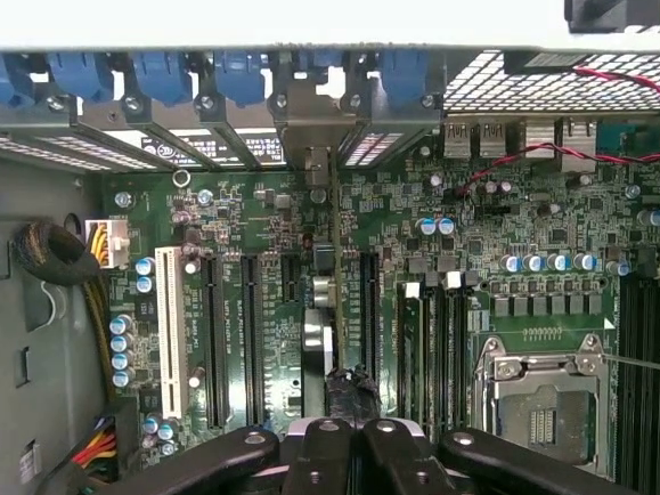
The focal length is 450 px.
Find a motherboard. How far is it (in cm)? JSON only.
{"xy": [473, 298], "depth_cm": 24.1}
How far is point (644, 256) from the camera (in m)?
0.241
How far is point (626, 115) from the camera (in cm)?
20.5
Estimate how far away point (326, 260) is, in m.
0.177
